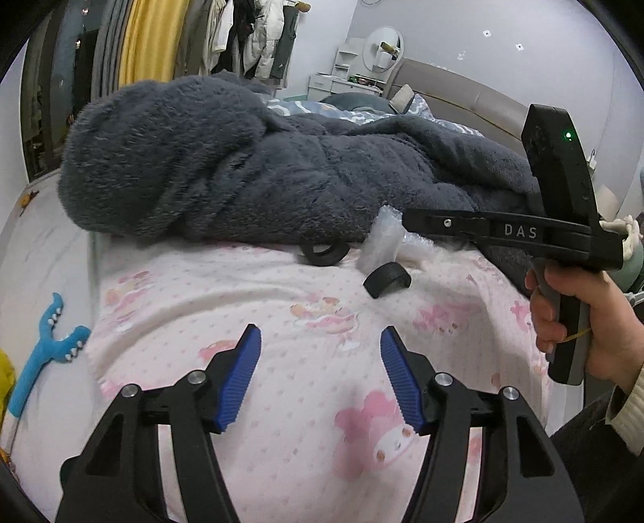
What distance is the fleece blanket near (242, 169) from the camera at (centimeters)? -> 19.6 centimeters.
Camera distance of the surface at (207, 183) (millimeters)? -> 178 millimeters.
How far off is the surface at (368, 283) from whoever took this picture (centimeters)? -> 22.7 centimeters.
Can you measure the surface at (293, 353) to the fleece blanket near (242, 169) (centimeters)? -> 15.5 centimeters.
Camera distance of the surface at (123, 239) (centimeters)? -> 18.9 centimeters.
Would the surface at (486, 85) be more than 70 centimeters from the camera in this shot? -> Yes.
